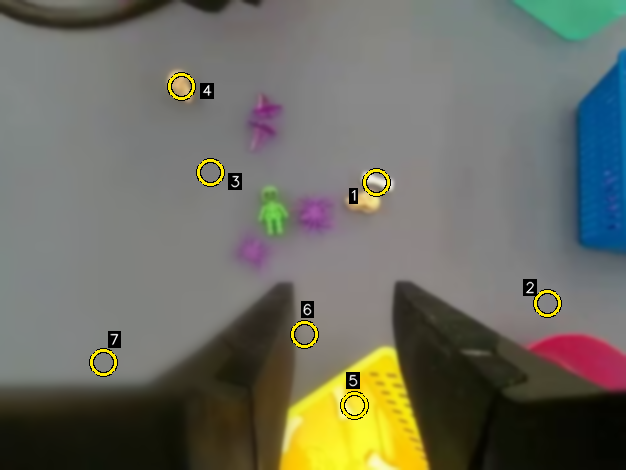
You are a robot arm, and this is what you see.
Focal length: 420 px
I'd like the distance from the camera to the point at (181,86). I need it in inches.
12.0 inches
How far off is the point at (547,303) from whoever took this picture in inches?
12.8 inches
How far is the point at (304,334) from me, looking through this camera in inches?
11.7 inches
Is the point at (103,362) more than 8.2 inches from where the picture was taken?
yes
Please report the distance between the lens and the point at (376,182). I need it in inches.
12.6 inches
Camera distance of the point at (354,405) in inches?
11.5 inches
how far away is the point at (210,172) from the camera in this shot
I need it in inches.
12.1 inches
